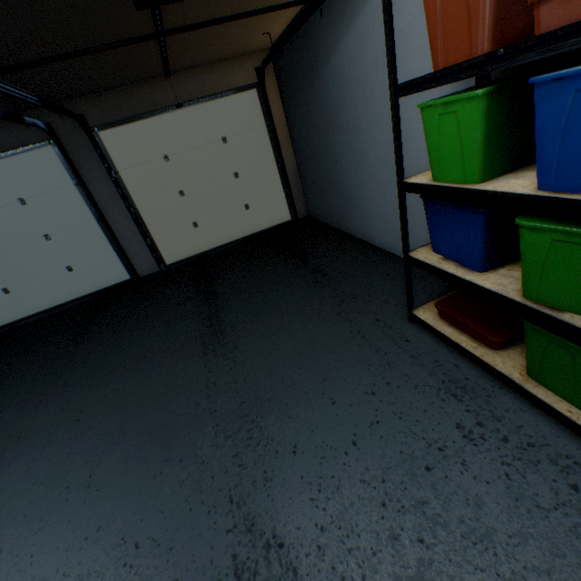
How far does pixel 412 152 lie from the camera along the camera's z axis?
235 centimetres

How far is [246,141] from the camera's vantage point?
4.51 m

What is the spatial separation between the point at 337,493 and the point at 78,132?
4.97 meters

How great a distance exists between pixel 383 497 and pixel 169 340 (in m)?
2.29

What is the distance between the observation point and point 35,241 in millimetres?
4145

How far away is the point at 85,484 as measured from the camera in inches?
67.6

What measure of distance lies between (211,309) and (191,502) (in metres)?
1.97

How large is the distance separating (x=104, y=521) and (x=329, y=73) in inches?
157

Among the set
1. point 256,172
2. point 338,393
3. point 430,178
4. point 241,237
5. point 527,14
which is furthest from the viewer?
point 241,237

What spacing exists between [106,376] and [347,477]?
2293 millimetres

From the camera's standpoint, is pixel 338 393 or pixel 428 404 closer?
pixel 428 404

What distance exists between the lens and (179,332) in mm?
2941

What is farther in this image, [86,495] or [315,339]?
[315,339]

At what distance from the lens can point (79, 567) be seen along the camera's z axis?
1345 millimetres

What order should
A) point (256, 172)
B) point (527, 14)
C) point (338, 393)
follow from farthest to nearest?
1. point (256, 172)
2. point (338, 393)
3. point (527, 14)

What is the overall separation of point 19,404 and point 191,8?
12.1 ft

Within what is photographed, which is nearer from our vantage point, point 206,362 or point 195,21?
point 206,362

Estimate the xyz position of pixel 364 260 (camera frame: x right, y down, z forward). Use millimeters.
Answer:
(819, -327, 3217)

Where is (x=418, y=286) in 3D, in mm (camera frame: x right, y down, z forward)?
(1116, -36, 2541)

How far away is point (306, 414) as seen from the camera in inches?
68.1

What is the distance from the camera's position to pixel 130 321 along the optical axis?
11.4ft

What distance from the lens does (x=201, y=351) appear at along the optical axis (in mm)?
2555

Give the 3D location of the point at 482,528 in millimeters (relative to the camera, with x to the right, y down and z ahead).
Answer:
(725, 900, 1098)
